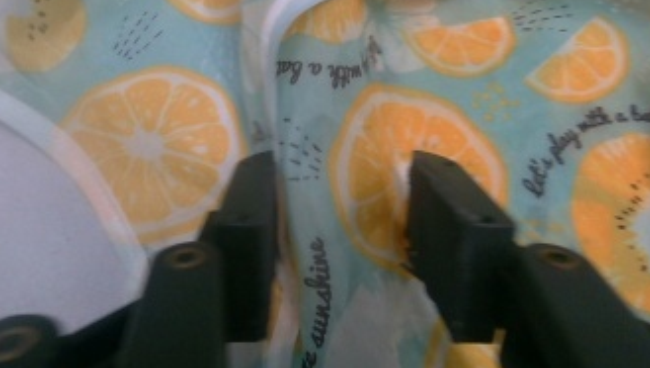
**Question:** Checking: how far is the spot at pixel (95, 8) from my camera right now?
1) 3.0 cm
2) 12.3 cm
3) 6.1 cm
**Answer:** 2) 12.3 cm

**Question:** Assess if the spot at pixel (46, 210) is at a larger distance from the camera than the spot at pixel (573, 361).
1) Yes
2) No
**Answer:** 1) Yes

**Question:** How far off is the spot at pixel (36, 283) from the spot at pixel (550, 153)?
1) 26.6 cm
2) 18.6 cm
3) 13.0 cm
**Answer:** 3) 13.0 cm

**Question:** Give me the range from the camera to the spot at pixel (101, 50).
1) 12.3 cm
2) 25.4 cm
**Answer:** 1) 12.3 cm

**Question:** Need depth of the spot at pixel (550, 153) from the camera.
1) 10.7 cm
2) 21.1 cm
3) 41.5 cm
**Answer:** 1) 10.7 cm

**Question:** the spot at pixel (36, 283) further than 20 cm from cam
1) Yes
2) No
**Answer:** 2) No

